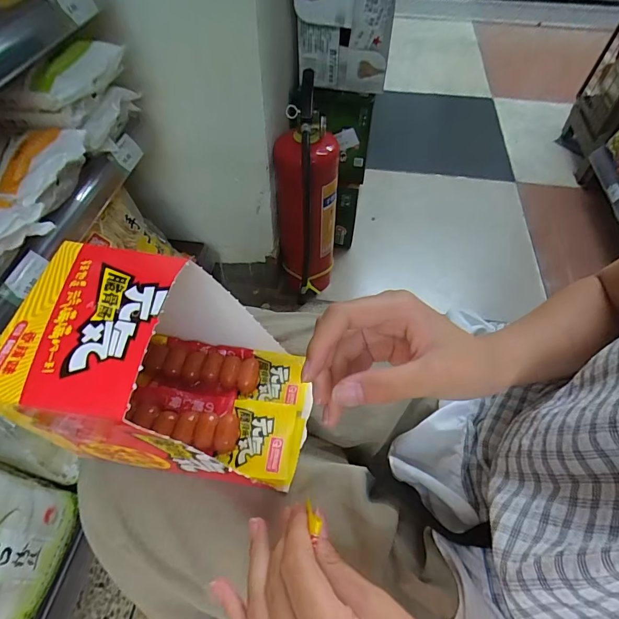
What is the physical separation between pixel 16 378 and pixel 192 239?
833 mm

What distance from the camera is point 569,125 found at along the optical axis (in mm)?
1392

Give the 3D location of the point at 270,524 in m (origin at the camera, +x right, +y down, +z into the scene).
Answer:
(-0.030, 0.168, 0.301)

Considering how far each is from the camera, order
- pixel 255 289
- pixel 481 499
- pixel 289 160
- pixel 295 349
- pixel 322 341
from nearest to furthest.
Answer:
pixel 322 341, pixel 481 499, pixel 295 349, pixel 289 160, pixel 255 289

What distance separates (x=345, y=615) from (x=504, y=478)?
0.168 meters

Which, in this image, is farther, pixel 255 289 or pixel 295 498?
pixel 255 289

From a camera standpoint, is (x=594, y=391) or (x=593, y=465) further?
(x=594, y=391)

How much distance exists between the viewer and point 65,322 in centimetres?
22.2

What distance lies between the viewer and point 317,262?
3.316 feet

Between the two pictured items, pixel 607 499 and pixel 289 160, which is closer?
pixel 607 499

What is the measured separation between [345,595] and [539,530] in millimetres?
123

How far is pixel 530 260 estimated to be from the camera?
137.7cm

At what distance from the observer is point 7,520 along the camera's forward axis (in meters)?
0.466

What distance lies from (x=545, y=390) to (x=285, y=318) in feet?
0.828

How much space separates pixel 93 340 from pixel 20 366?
0.039m

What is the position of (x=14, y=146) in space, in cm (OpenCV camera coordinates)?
(-36.1, -19.9, 47.2)

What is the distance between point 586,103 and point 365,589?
161.1 centimetres

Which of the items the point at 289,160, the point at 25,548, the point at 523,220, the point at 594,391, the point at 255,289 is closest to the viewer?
the point at 594,391

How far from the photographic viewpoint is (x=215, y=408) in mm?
317

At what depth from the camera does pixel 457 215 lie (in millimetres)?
1403

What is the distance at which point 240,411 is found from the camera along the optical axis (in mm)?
314

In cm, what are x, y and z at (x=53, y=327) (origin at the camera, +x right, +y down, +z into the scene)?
(-14.6, 1.0, 22.1)

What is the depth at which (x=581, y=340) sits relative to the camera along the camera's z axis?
0.300m
